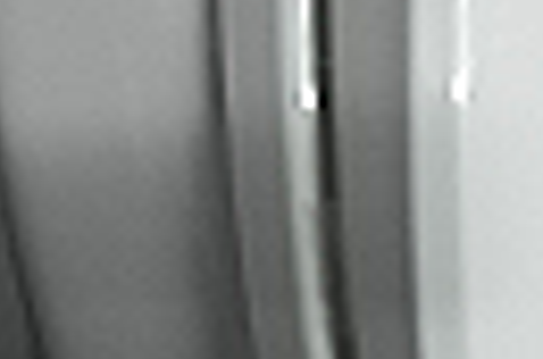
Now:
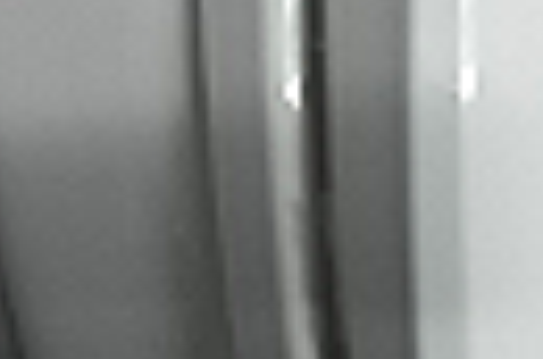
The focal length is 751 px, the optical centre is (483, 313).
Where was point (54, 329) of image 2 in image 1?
[78, 333]
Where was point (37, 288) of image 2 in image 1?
[62, 294]
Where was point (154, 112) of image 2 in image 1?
[174, 129]
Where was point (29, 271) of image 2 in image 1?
[54, 278]
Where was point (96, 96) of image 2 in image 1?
[118, 114]
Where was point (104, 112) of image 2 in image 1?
[126, 129]
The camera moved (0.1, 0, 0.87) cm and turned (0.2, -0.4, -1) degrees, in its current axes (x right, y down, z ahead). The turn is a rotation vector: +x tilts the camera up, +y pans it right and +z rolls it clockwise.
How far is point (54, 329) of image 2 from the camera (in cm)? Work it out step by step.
Same point in image 1: (78, 333)
Lens distortion: small
Without the rotation = (78, 333) rotated by (-0.2, 0.4, 1) degrees = (84, 329)
Shift in x = 84 - 54 = 30 px
Pixels from centre = 84 - 483 = -399 px
Depth = (focal length * move right - pixels from centre * move ahead) / shift = (751 * 0.1 - (-399) * 0.87) / 30 = (75.1 - (-347.13)) / 30 = 422.23 / 30 = 14.1 cm
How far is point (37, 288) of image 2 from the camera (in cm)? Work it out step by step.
Same point in image 1: (62, 294)
Lens distortion: small
Without the rotation = (62, 294) rotated by (-0.2, 0.4, 1) degrees = (69, 289)
Shift in x = 69 - 37 = 32 px
Pixels from centre = 69 - 483 = -414 px
Depth = (focal length * move right - pixels from centre * move ahead) / shift = (751 * 0.1 - (-414) * 0.87) / 32 = (75.1 - (-360.18)) / 32 = 435.28 / 32 = 13.6 cm
